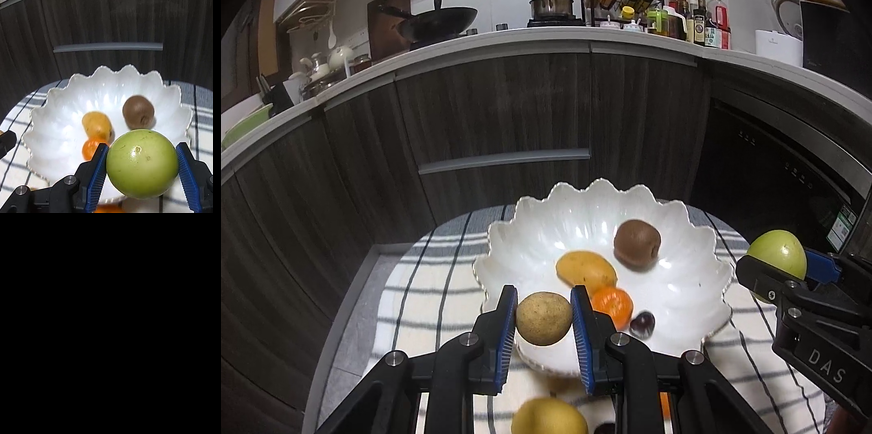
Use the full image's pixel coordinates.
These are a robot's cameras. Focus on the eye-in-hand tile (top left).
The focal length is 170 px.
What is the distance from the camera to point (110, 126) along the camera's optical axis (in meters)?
0.299

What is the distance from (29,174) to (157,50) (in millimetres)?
710

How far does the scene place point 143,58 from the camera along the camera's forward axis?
79.2cm

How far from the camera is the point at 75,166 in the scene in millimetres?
282

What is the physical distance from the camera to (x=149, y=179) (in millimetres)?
86

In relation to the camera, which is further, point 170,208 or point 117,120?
point 117,120

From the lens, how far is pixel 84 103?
379 mm

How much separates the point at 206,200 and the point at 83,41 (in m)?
0.868

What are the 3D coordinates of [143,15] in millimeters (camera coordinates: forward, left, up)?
(656, -143, 389)

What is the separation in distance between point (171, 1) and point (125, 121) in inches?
22.43

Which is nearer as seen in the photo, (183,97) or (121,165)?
(121,165)

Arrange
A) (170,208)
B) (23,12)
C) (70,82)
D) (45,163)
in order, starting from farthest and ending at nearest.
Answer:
(23,12) → (70,82) → (45,163) → (170,208)

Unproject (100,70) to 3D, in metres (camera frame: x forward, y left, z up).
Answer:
(0.382, 0.016, 0.081)

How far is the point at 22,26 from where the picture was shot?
85.0 centimetres

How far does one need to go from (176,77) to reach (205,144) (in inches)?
24.06

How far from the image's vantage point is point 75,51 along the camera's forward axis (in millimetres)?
870

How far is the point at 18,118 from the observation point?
416 millimetres

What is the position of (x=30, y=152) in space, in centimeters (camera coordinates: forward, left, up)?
(25.5, 12.6, -7.3)

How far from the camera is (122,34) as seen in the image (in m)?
0.746

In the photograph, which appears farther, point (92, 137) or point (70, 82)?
point (70, 82)

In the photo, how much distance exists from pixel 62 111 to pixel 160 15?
1.879 feet

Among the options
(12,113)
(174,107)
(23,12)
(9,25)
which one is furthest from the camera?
(9,25)

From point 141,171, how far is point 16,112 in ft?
1.455
